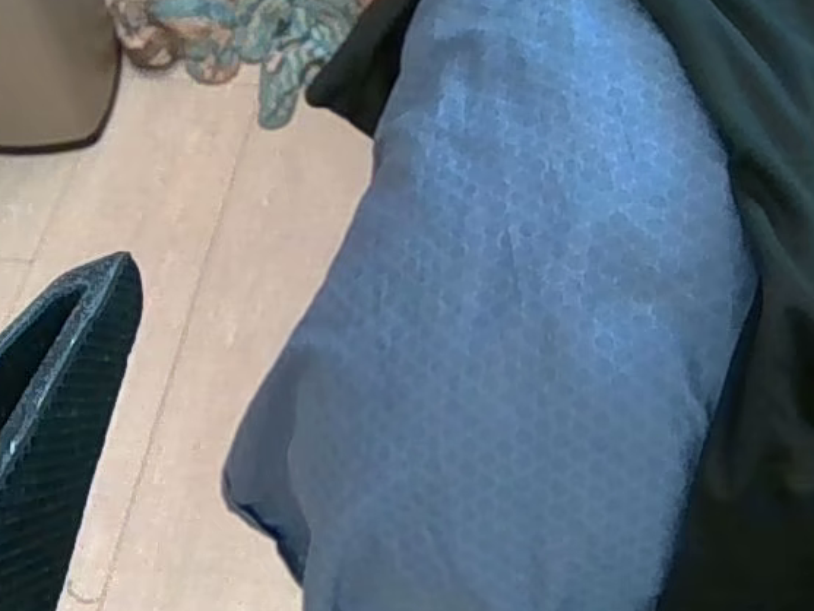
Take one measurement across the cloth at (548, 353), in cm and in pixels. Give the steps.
Physical size ≈ 16.1 cm
Edge pixels: (298, 327), (724, 372)
Apparent size = √((724 − 298)² + (372 − 327)²) = 428 px
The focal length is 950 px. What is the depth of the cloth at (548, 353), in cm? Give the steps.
Distance from the camera = focal length × physical size / apparent size = 950 × 16.1 / 428 = 35.7 cm
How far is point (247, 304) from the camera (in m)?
1.040
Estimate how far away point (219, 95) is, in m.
1.221
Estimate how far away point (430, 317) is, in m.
0.341
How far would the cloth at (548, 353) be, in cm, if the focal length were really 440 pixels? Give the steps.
Distance from the camera = focal length × physical size / apparent size = 440 × 16.1 / 428 = 16.6 cm
